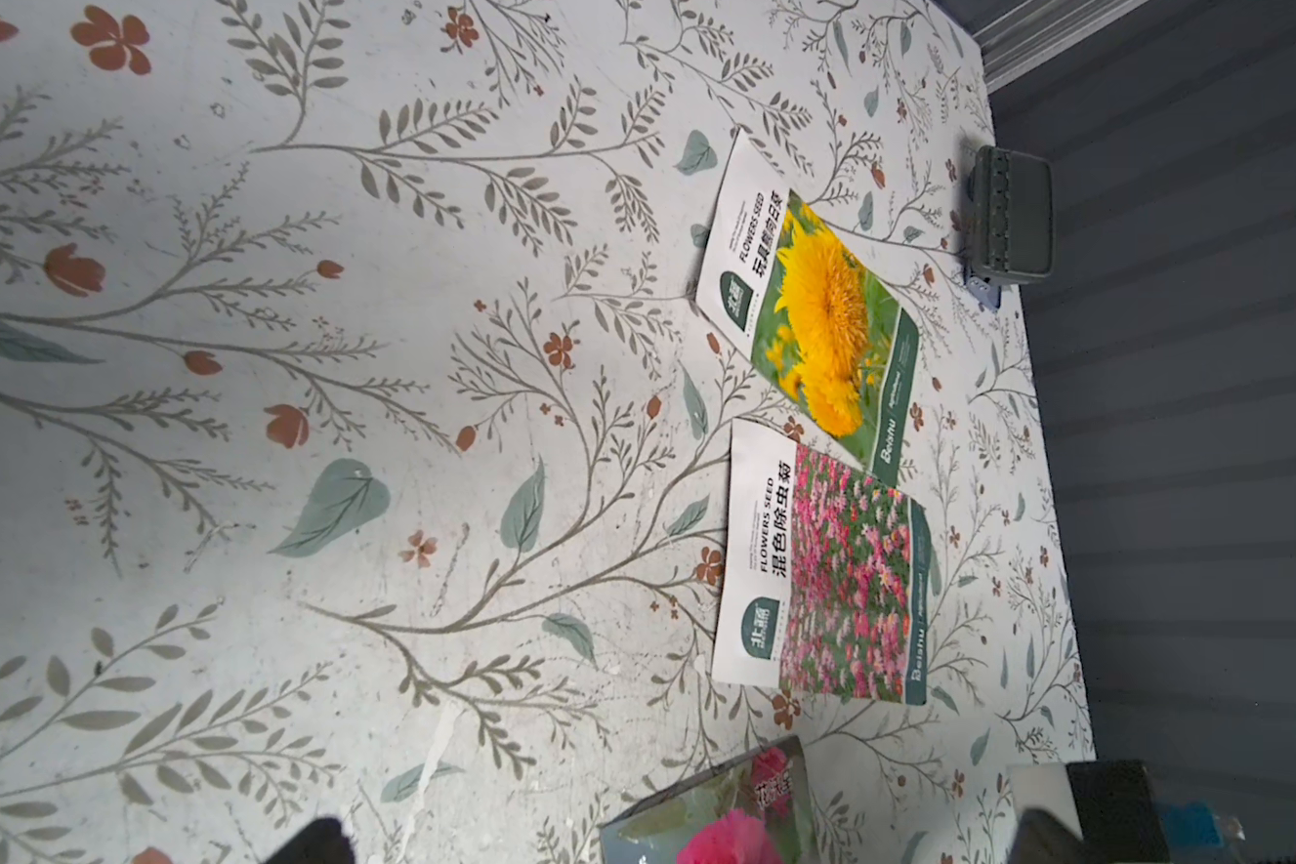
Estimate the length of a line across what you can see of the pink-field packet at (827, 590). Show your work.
Actual span: about 11.3 cm
Edge pixels: (818, 692), (839, 461)
Span in pixels = sqrt((839 - 818)^2 + (692 - 461)^2) = 232 px
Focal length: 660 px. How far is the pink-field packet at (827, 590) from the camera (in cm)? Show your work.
Distance = focal length * actual span / span in pixels = 660 * 11.3 / 232 = 32.1 cm
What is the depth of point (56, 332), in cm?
15.5
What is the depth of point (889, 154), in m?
0.44
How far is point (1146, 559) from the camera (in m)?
0.56
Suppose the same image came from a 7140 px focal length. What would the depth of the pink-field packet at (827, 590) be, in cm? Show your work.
Distance = focal length * actual span / span in pixels = 7140 * 11.3 / 232 = 347.8 cm
